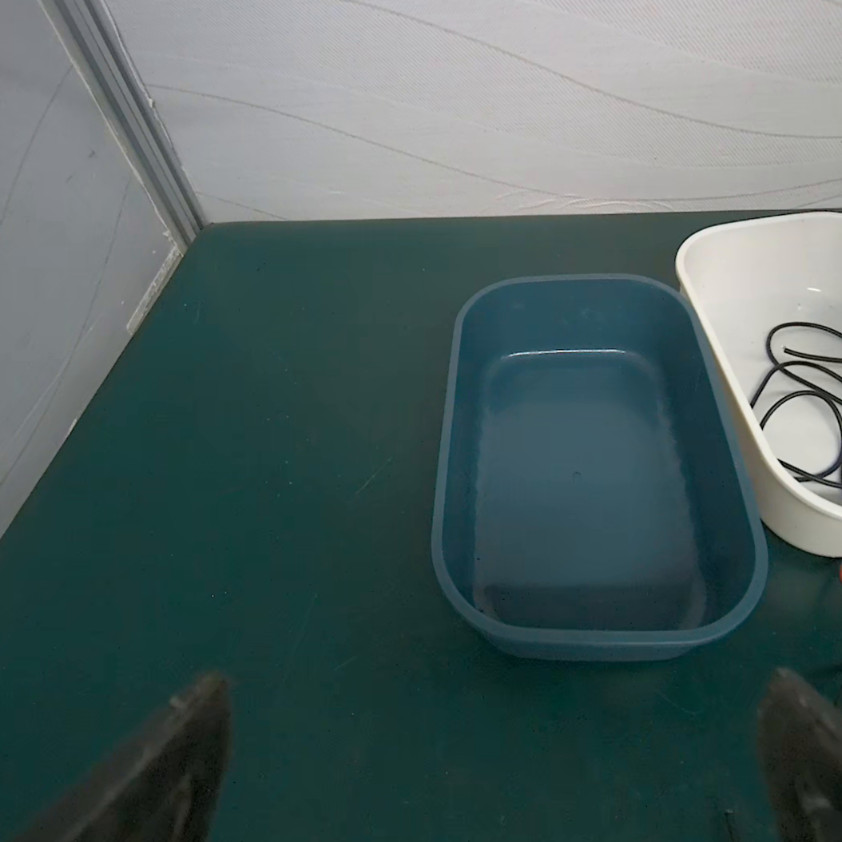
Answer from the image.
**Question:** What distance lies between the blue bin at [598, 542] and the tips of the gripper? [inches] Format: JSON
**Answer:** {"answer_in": 9.7}

